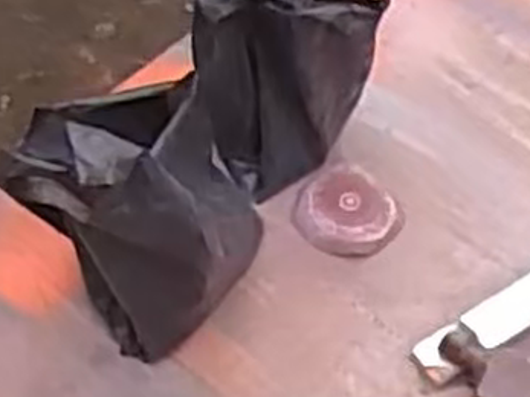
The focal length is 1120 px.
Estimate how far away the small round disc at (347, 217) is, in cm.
93.7
